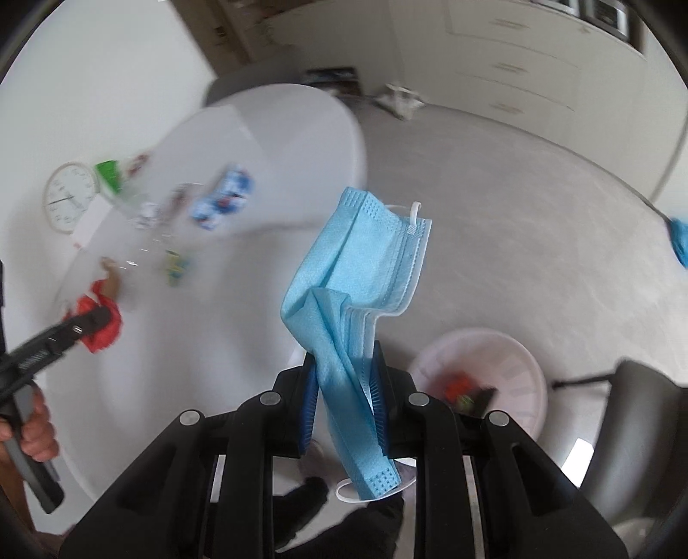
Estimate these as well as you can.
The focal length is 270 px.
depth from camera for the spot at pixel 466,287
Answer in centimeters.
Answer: 96.3 centimeters.
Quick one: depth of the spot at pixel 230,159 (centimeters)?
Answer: 44.0 centimeters.
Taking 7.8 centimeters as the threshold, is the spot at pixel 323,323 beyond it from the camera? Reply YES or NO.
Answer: YES.
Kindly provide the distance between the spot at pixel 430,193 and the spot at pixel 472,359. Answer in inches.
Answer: 37.4 inches.
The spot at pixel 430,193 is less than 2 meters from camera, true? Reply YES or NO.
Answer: YES.
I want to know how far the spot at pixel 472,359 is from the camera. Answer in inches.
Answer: 19.5 inches.
